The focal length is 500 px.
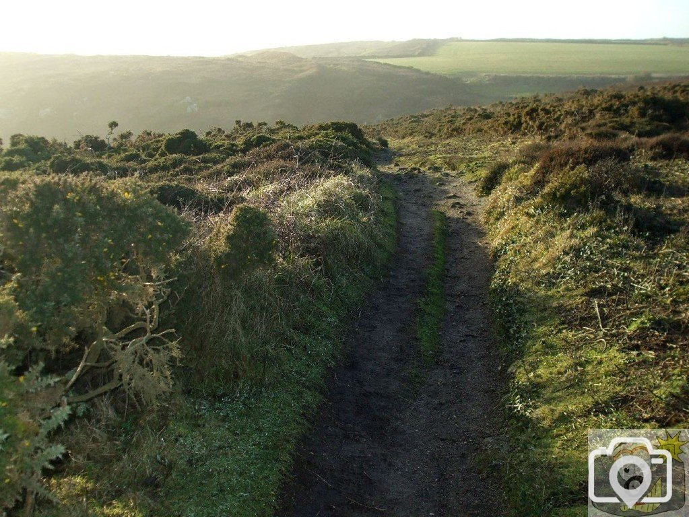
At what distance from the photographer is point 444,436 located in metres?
6.67

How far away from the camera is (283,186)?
1376 centimetres

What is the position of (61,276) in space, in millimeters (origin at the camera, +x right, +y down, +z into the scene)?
(-2676, 169, 4770)

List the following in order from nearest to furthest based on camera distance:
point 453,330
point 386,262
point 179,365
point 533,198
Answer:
point 179,365
point 453,330
point 386,262
point 533,198

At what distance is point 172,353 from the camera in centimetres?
591

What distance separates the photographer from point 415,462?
6.20 metres

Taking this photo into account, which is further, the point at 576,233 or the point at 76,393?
the point at 576,233

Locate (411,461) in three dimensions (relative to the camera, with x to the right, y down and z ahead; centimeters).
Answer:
(82, 250, 621)

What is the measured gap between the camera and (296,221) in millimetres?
10781

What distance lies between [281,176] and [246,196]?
433 cm

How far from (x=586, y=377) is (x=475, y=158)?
18.3 meters

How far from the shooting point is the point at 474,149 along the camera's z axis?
2678 cm

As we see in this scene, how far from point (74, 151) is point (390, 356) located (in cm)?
2047

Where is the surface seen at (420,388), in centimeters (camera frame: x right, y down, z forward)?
(117, 200, 774)

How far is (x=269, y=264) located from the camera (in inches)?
295

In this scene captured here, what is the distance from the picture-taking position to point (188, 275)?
6.85 metres

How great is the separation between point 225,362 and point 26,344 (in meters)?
2.68

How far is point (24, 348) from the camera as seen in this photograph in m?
4.74

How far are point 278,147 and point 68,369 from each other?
1626 cm

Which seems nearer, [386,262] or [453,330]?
[453,330]

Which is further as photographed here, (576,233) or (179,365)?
(576,233)

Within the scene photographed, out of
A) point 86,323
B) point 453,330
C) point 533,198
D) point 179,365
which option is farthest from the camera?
point 533,198

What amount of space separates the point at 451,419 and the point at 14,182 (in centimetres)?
610
